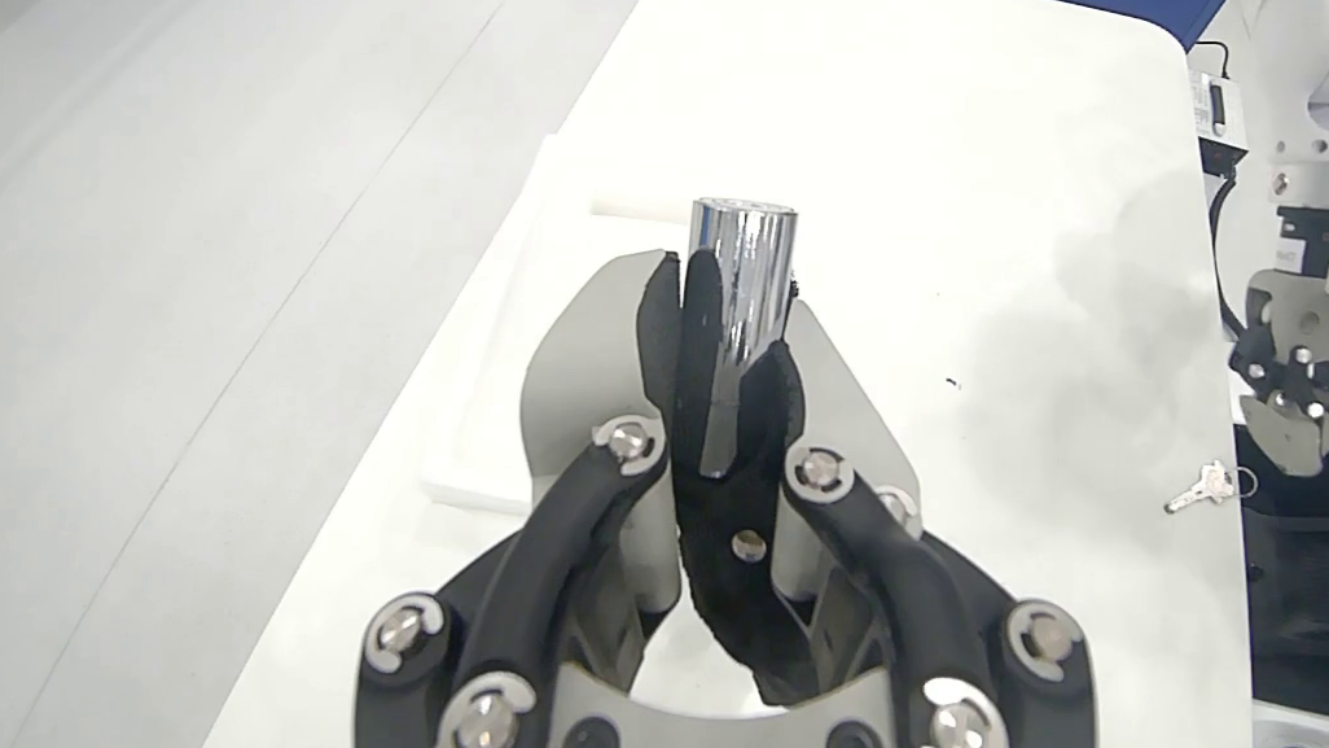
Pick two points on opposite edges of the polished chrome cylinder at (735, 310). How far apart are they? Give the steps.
Actual span: about 5.1 cm
Edges: (722, 473), (745, 200)
Span in the image = sqrt((745 - 722)^2 + (473 - 200)^2) = 274 px
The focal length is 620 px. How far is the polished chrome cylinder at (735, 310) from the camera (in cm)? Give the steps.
Depth = focal length * actual span / span in the image = 620 * 5.1 / 274 = 11.5 cm
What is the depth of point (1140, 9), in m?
1.193
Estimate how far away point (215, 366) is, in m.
1.125
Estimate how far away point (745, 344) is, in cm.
11.8
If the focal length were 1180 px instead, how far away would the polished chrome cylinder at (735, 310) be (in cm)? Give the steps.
Depth = focal length * actual span / span in the image = 1180 * 5.1 / 274 = 22.0 cm
